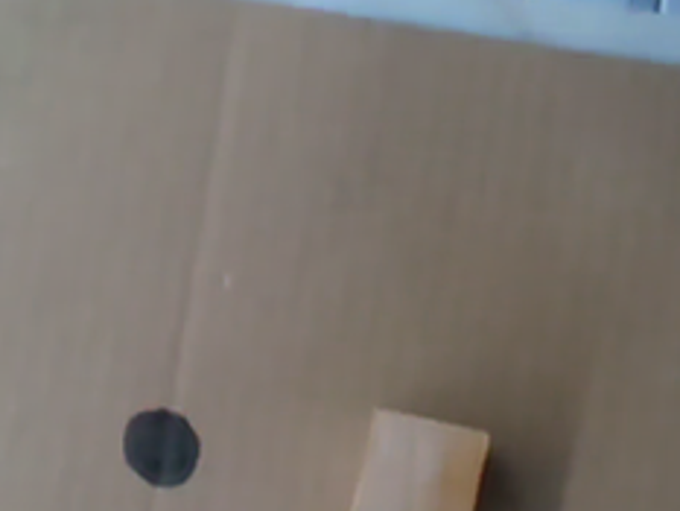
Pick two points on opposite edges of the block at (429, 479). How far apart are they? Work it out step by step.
Physical span ~ 3.1 cm
Edges: (364, 464), (478, 491)
Span in pixels = sqrt((478 - 364)**2 + (491 - 464)**2) = 117 px
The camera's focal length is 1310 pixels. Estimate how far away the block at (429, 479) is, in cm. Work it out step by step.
Depth = focal length * physical span / span in pixels = 1310 * 3.1 / 117 = 34.7 cm
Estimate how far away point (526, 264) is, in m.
0.36
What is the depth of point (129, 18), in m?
0.37
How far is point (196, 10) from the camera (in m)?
0.37
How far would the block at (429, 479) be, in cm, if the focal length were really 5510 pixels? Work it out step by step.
Depth = focal length * physical span / span in pixels = 5510 * 3.1 / 117 = 146.0 cm
